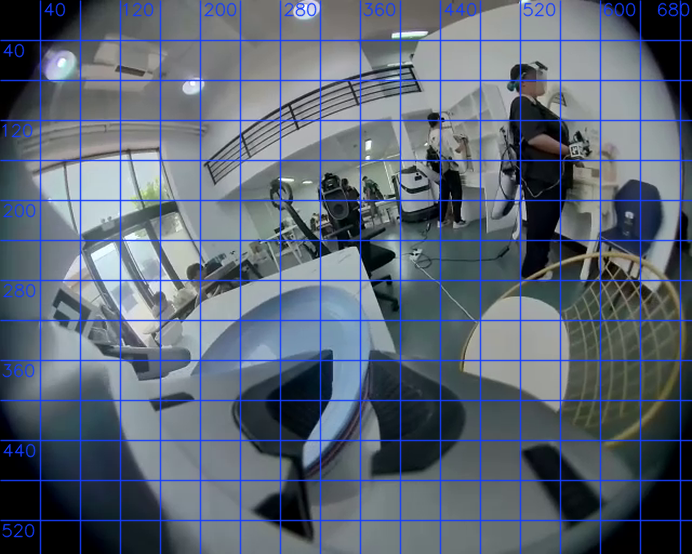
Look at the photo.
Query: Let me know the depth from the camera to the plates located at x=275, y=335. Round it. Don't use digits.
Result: sixteen centimetres
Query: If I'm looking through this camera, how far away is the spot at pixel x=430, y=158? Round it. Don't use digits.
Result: one hundred ninety-three centimetres
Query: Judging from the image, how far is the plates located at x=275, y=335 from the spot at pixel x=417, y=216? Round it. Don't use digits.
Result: three hundred thirty-three centimetres
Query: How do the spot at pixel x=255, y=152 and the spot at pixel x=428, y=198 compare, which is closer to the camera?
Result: the spot at pixel x=428, y=198
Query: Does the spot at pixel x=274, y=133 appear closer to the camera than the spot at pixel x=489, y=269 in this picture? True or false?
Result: false
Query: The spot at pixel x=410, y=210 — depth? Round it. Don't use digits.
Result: two hundred ninety-nine centimetres
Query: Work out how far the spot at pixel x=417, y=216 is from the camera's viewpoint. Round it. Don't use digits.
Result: two hundred ninety-six centimetres
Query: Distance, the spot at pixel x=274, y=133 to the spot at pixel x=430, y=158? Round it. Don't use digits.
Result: three hundred seventy-seven centimetres
